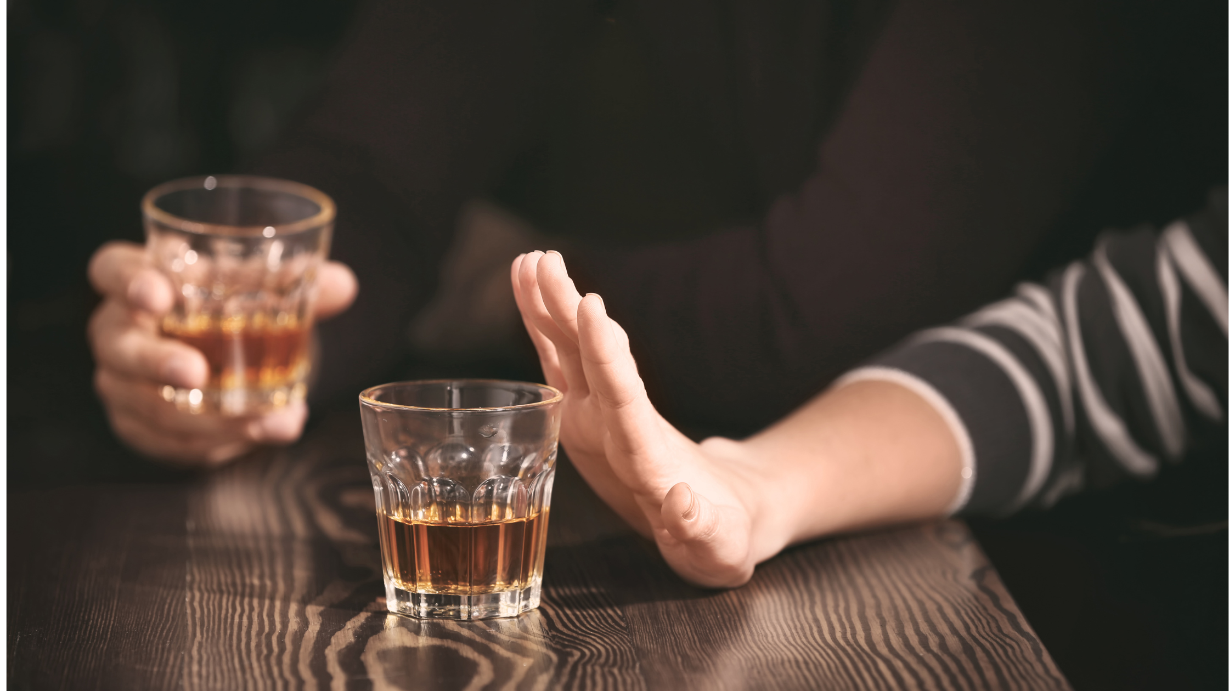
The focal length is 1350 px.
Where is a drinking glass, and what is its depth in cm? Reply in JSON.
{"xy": [240, 283], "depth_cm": 55.1}
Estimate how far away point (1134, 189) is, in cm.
76.3
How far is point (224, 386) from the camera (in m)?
0.555
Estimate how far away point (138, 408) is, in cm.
64.7
